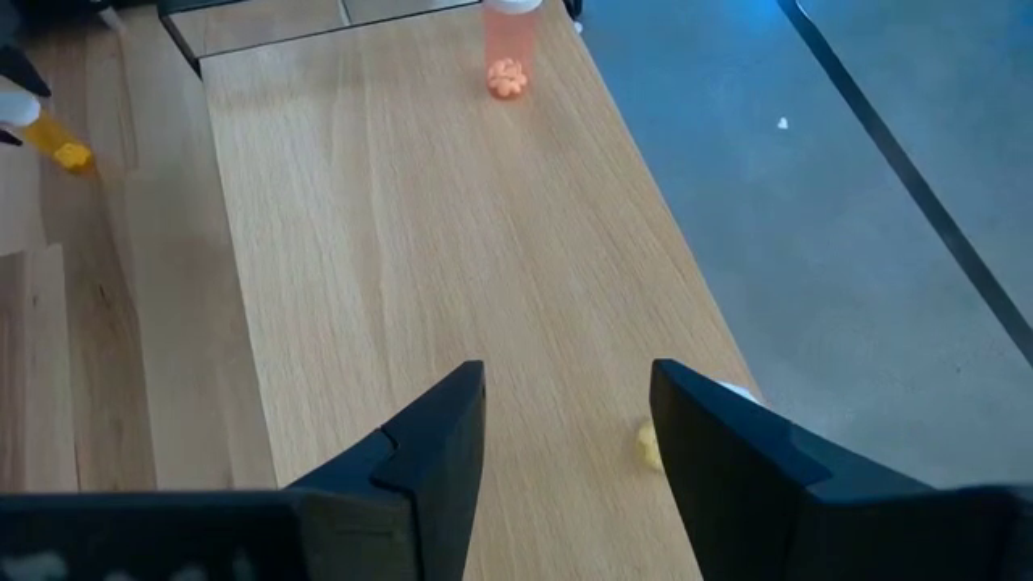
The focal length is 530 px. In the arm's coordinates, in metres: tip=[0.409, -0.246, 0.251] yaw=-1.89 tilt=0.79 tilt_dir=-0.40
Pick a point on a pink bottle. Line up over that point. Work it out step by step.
Pink bottle: at (509, 33)
Where the gripper would land: (531, 450)
Gap right in the picture ≈ -0.014 m
Gap up in the picture ≈ 0.179 m
Picture right, in the arm's axes = (cos(yaw), sin(yaw)) = (cos(-1.89), sin(-1.89)) = (-0.314, -0.949)
Picture up, in the arm's axes = (-sin(yaw), cos(yaw)) = (0.949, -0.314)
Move = gap right × picture right + gap up × picture up = -0.014 × (-0.314, -0.949) + 0.179 × (0.949, -0.314) = (0.174, -0.043) m
Goal = tip + move = (0.409, -0.246) + (0.174, -0.043) = (0.583, -0.289) m
Distance to move = √(0.174² + (-0.043)²) = 0.179 m
Lined up before the move (within 0.02 m)? 0.179 ≥ 0.02, so no
